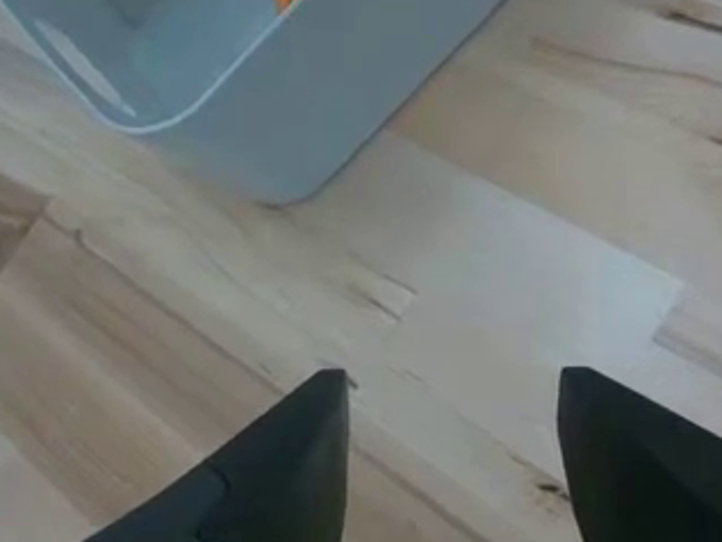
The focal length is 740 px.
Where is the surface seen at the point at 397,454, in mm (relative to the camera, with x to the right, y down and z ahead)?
(12, 58, 234)

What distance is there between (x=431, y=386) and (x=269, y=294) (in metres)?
0.068

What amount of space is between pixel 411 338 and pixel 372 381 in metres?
0.019

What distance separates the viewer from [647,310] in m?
0.219

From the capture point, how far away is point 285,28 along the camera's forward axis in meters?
0.194

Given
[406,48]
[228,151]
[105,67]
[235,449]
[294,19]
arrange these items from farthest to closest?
[105,67], [406,48], [228,151], [294,19], [235,449]

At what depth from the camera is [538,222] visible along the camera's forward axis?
0.782ft

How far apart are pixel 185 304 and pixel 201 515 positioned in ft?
0.720

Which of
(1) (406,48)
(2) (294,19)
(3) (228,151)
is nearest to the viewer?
(2) (294,19)

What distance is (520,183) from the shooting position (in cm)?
24.4

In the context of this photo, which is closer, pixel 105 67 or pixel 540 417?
pixel 540 417

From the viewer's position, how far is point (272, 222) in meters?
0.274

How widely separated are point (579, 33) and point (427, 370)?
0.127 metres

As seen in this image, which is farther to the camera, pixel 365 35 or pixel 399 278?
pixel 399 278

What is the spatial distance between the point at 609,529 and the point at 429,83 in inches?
8.10

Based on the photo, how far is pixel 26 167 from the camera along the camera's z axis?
1.070ft

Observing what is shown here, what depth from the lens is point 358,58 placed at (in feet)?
0.745

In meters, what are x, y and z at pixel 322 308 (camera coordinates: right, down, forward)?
(-0.013, 0.013, 0.257)

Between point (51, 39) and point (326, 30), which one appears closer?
point (326, 30)

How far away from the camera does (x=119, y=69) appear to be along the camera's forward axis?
304 mm

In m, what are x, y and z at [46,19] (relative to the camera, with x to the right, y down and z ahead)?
(-0.110, -0.088, 0.261)

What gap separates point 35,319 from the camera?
30.0 cm

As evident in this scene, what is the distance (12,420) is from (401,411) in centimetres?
15.8
